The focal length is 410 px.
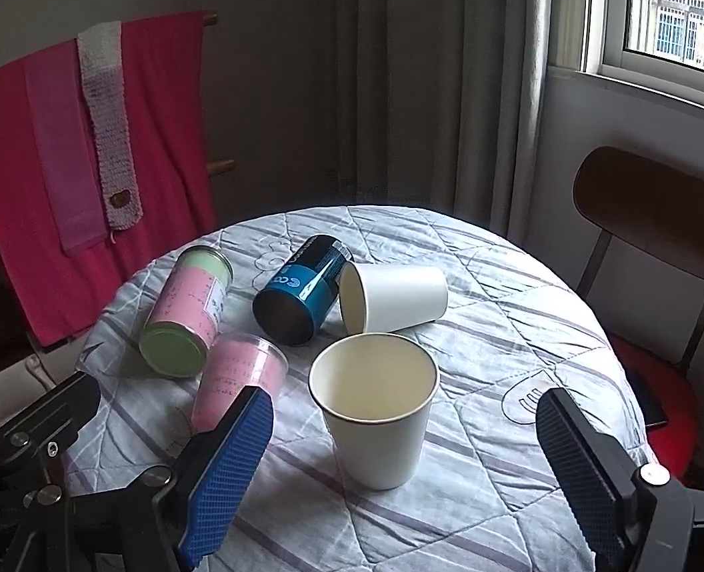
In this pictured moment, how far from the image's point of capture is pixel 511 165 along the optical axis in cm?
88.0

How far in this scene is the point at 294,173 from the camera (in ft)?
5.204

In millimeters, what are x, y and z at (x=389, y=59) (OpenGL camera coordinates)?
(93, 659, -1066)

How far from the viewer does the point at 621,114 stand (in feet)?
2.279

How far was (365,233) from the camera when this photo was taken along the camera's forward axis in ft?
1.834

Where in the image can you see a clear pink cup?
(237, 377)

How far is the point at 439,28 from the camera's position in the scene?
0.900 m

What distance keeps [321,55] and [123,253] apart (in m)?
0.981

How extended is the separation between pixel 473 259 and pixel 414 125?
0.756 metres

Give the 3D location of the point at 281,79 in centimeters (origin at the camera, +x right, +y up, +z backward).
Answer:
(-28.0, 76.4, -138.5)

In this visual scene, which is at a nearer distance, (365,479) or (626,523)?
(626,523)

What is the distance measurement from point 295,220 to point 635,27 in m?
0.944

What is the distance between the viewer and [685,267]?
0.598 m

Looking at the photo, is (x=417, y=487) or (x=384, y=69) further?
(x=384, y=69)

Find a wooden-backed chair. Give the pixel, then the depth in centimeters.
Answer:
(669, 223), 60.7 centimeters

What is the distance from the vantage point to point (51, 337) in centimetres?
99.2

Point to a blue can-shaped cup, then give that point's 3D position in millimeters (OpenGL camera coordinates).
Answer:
[304, 291], at (-42, -4, -360)

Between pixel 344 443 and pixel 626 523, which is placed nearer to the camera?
pixel 626 523

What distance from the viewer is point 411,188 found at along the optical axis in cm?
121.7

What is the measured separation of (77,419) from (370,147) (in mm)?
1269
